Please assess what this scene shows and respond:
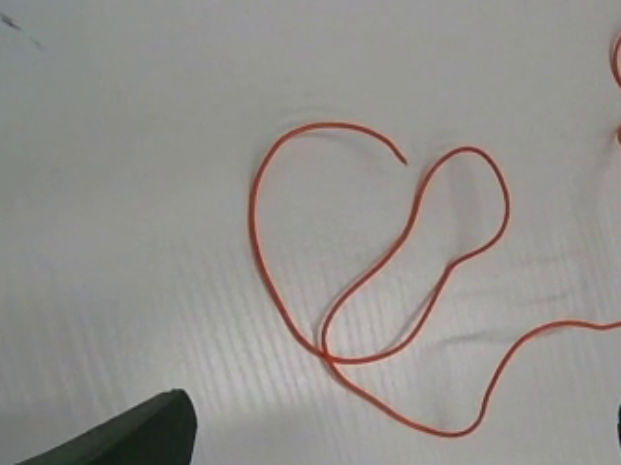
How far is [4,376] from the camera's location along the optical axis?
0.791 ft

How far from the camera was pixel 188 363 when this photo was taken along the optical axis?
255mm

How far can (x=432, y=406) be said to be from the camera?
27.2 centimetres

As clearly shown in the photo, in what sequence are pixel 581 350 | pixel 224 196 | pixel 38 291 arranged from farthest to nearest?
pixel 581 350 → pixel 224 196 → pixel 38 291

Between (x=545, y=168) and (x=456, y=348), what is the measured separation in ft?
0.29

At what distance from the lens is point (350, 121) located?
28.7 cm

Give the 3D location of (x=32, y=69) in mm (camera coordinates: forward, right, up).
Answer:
(263, -91, 53)

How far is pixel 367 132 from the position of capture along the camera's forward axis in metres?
0.28

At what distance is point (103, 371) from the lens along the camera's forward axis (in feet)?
0.81

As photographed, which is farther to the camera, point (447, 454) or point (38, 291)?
point (447, 454)

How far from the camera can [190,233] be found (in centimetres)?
26.4

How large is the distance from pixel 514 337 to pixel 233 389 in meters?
0.11

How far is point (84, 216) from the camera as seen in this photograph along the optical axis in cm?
25.7

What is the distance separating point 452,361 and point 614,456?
86mm

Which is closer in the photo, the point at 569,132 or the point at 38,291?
the point at 38,291

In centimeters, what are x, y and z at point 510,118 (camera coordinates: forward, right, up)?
(30.5, 8.4, 4.8)

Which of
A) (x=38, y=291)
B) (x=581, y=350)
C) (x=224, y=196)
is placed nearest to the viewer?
(x=38, y=291)

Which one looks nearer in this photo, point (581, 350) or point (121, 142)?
point (121, 142)

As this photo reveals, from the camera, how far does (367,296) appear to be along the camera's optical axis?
10.81 inches

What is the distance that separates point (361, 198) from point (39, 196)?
0.363ft

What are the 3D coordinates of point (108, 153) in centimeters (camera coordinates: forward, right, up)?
(26.3, -6.7, 2.6)

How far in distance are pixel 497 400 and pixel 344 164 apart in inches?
4.33

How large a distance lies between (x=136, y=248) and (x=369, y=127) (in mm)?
98
